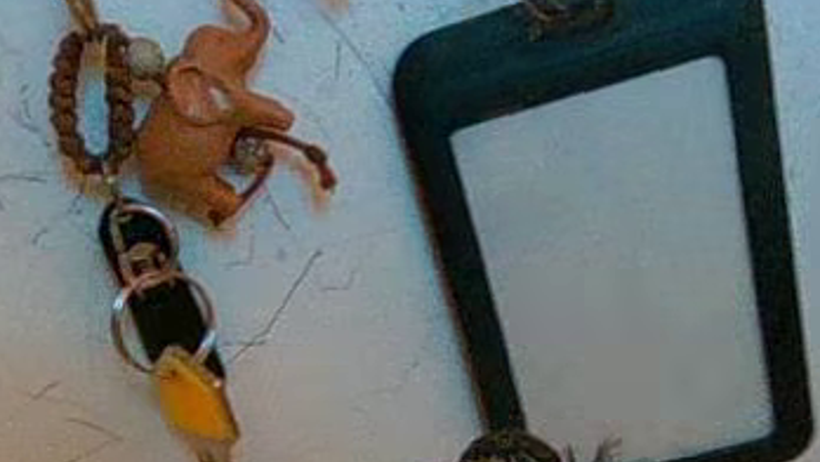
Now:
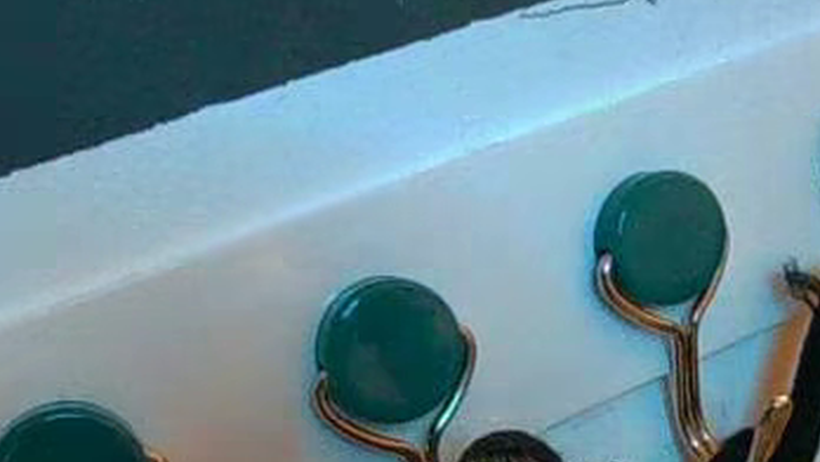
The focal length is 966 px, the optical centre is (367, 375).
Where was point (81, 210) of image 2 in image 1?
out of view
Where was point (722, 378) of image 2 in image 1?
out of view
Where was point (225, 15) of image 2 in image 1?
out of view
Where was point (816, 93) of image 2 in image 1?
out of view
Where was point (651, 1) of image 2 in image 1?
out of view
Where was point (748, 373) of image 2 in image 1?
out of view
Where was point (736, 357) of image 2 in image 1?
out of view
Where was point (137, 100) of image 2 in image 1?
out of view
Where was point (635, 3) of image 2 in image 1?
out of view
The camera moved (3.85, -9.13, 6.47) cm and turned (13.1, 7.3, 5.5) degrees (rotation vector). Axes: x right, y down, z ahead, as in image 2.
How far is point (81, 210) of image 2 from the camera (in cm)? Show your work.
Match in image 1: out of view, so can't triangulate
Estimated depth ≈ 10.8 cm
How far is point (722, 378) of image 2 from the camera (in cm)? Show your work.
Match in image 1: out of view, so can't triangulate
Estimated depth ≈ 13.6 cm
